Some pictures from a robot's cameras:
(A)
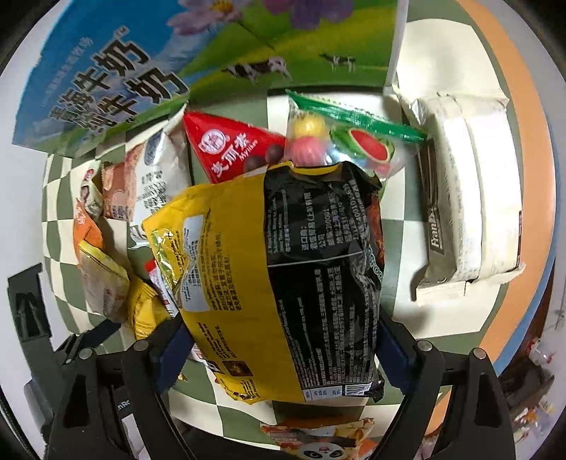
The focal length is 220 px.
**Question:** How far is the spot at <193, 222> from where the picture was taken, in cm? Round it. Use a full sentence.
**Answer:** In camera coordinates, the spot at <193, 222> has a depth of 8 cm.

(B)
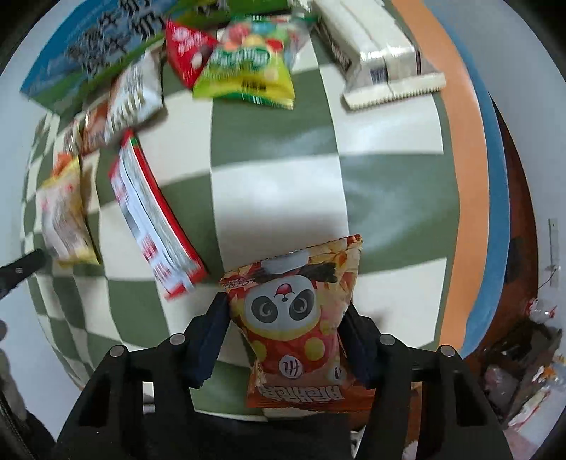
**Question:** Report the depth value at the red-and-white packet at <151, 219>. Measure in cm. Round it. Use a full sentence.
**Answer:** In this image, the depth of the red-and-white packet at <151, 219> is roughly 13 cm.

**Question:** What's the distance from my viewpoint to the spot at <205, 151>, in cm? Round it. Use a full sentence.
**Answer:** The picture puts the spot at <205, 151> at a depth of 12 cm.

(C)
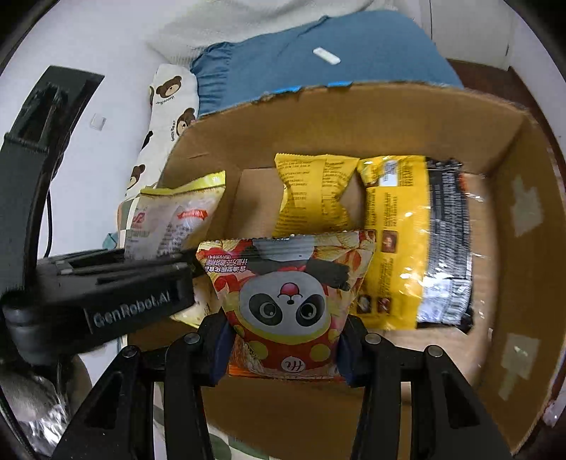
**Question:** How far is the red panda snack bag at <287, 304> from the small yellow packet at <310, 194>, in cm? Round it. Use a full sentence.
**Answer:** From the red panda snack bag at <287, 304> to the small yellow packet at <310, 194> it is 13 cm.

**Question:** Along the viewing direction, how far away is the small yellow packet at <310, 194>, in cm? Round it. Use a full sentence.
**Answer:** The z-distance from the camera to the small yellow packet at <310, 194> is 19 cm.

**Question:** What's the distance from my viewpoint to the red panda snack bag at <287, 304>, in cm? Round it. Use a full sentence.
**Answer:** Along the camera's viewing axis, the red panda snack bag at <287, 304> is 8 cm out.

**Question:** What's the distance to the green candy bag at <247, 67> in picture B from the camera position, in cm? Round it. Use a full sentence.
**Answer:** The green candy bag at <247, 67> in picture B has a depth from the camera of 10 cm.

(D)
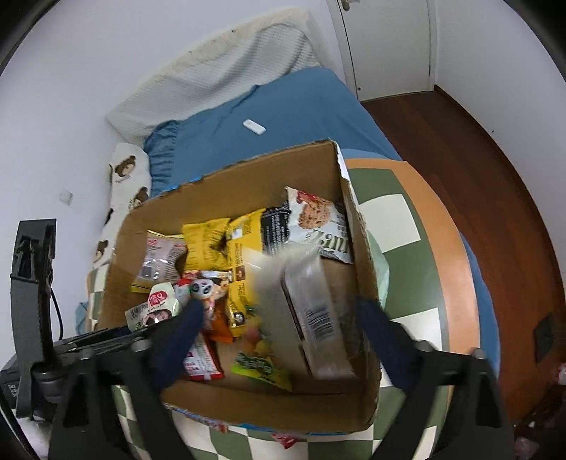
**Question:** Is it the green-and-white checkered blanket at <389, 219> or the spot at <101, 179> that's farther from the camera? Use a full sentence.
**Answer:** As for the green-and-white checkered blanket at <389, 219> and the spot at <101, 179>, the farther away is the spot at <101, 179>.

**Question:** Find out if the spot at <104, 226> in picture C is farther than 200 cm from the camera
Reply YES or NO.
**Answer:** NO

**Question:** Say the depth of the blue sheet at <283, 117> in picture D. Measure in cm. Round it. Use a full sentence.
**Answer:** The blue sheet at <283, 117> in picture D is at a depth of 94 cm.

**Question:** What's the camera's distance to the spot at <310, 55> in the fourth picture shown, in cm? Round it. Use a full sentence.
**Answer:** The spot at <310, 55> in the fourth picture shown has a depth from the camera of 100 cm.

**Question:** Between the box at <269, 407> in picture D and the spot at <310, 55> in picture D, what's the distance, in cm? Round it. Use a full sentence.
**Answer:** The straight-line distance between the box at <269, 407> in picture D and the spot at <310, 55> in picture D is 158 cm.

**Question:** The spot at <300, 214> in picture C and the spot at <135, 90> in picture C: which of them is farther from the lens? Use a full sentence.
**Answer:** Of the two, the spot at <300, 214> in picture C and the spot at <135, 90> in picture C, the farther is the spot at <135, 90> in picture C.

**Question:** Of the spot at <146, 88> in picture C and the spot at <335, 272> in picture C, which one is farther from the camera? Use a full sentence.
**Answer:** Of the spot at <335, 272> in picture C and the spot at <146, 88> in picture C, the camera is farther from the spot at <146, 88> in picture C.

